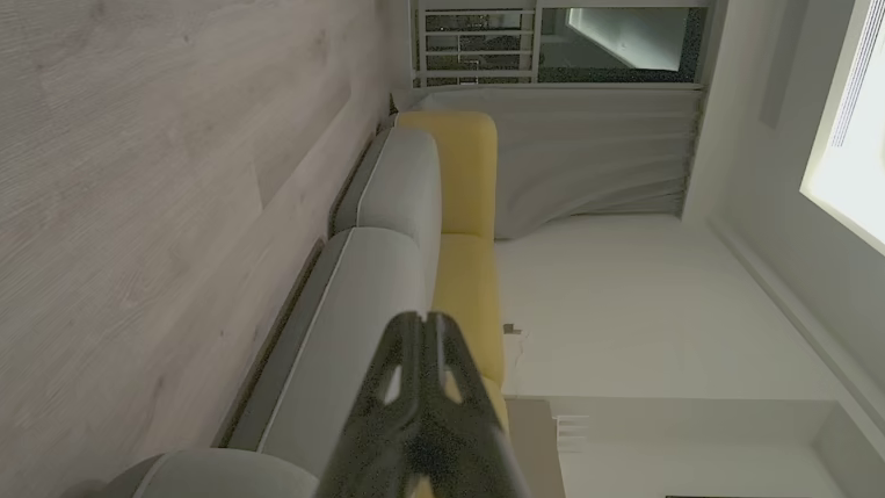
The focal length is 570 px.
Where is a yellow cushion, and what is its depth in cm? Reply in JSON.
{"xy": [464, 131], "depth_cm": 294.2}
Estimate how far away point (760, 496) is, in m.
2.41
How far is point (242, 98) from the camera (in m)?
1.24
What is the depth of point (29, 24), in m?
0.63
